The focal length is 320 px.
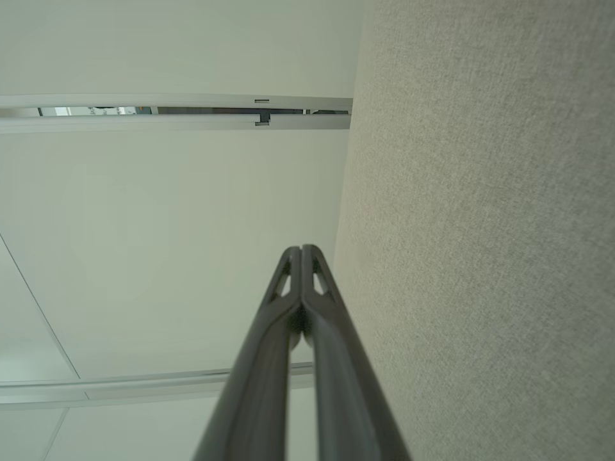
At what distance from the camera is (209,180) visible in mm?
851

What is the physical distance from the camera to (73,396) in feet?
3.739

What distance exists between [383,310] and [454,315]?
113 mm

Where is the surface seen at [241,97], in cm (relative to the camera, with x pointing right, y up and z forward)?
(-16.2, 32.4, 75.3)

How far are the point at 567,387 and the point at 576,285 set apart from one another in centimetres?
5.0

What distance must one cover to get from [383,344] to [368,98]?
10.47 inches

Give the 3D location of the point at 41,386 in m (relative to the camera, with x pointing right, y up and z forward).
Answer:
(-1.011, -0.595, 1.109)

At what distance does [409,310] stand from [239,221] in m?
0.724

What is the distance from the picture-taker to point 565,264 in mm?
144

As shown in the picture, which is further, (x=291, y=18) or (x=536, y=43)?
(x=291, y=18)

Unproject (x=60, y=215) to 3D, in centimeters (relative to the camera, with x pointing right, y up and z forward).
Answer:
(-69.1, 4.2, 83.1)

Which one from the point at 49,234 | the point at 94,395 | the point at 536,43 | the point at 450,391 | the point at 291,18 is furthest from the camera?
the point at 94,395

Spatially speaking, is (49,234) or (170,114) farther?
(49,234)

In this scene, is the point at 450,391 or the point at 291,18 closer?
the point at 450,391

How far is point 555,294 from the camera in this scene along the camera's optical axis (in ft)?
0.489

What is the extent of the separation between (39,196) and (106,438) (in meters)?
0.829

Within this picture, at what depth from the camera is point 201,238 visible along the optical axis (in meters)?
0.940

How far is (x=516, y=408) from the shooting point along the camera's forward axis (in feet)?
0.577

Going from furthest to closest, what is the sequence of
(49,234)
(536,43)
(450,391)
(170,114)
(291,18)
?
(49,234)
(170,114)
(291,18)
(450,391)
(536,43)

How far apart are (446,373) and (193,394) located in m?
1.226

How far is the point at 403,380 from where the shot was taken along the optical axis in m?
0.290

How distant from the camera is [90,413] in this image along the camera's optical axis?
1099 mm

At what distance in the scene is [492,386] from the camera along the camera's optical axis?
0.622 ft
